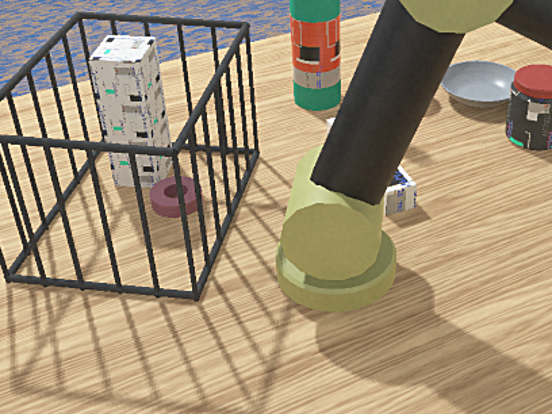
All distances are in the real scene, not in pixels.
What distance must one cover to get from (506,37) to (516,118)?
37.3 cm

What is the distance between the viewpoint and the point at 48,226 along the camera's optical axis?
1.11 metres

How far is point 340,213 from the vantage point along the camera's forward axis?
87.9 cm

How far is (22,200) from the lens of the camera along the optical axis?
3.105 feet

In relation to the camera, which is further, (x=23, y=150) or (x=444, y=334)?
(x=23, y=150)

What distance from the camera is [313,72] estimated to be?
1277 mm

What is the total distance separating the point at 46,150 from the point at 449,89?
2.252ft

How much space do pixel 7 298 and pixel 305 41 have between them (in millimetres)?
554

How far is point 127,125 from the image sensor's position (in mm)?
1114

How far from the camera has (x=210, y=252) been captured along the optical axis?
103.9 cm

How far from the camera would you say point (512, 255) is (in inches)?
39.94

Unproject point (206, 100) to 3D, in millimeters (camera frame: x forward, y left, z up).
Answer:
(941, 77, 118)

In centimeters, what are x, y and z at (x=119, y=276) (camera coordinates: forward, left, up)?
(99.1, 17.9, -8.0)

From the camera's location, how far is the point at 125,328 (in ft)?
3.14

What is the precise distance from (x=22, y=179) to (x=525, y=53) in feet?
2.82
